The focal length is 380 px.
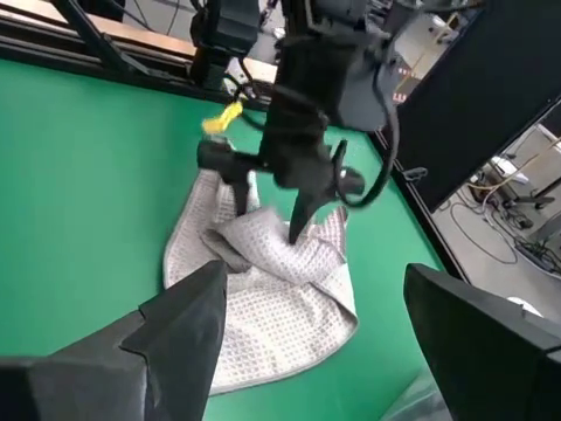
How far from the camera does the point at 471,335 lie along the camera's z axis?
2.99 inches

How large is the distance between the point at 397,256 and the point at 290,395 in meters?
0.312

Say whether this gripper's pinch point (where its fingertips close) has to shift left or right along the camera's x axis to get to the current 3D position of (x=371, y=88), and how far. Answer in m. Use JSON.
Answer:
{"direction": "right", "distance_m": 0.063}

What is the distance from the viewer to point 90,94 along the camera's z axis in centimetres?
54.1

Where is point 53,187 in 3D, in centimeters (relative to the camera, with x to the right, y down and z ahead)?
(-25.2, -2.5, 41.9)

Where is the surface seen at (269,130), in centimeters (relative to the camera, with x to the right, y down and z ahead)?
(-1.1, -7.9, 37.6)

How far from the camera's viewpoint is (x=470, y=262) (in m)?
2.472

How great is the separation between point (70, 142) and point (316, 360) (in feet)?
1.297

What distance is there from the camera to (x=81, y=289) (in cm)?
36.2

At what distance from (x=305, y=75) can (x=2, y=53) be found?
0.437 m

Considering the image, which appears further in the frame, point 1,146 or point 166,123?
point 166,123

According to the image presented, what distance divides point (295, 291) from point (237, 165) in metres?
0.175

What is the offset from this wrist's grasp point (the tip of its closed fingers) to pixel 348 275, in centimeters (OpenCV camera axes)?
(8.2, 7.0, 40.8)

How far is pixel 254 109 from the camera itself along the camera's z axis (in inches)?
27.50

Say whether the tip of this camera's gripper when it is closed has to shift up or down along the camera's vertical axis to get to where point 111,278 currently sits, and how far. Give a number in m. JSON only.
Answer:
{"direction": "down", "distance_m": 0.050}

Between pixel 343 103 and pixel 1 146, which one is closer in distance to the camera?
pixel 343 103

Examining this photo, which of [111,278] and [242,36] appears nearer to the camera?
[111,278]

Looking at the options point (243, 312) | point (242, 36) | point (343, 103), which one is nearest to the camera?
point (343, 103)

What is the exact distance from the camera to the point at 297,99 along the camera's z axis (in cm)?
34.9

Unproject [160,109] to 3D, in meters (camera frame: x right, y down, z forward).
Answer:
(-0.185, -0.156, 0.587)

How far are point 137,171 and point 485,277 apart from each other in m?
2.516

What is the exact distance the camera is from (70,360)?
4.1cm

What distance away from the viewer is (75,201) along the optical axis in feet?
1.378

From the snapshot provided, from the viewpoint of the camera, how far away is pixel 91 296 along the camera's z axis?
363mm

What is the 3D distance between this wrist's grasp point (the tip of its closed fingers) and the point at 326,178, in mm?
253

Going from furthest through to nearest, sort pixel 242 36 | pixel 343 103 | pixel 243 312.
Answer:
pixel 242 36, pixel 243 312, pixel 343 103

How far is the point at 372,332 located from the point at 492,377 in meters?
0.442
